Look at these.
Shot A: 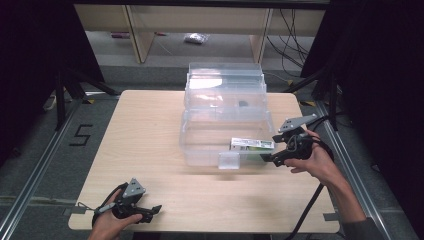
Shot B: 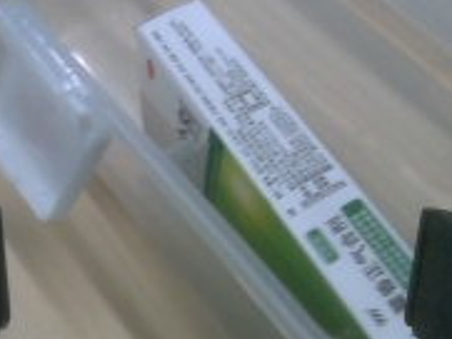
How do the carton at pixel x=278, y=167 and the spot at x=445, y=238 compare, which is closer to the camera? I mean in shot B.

the spot at x=445, y=238

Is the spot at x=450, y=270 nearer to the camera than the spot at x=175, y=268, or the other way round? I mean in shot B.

the spot at x=450, y=270

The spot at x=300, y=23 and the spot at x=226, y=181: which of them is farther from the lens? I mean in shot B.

the spot at x=300, y=23

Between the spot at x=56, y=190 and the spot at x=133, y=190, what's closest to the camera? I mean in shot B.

the spot at x=56, y=190

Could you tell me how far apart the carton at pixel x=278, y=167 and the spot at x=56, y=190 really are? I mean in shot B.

0.085m

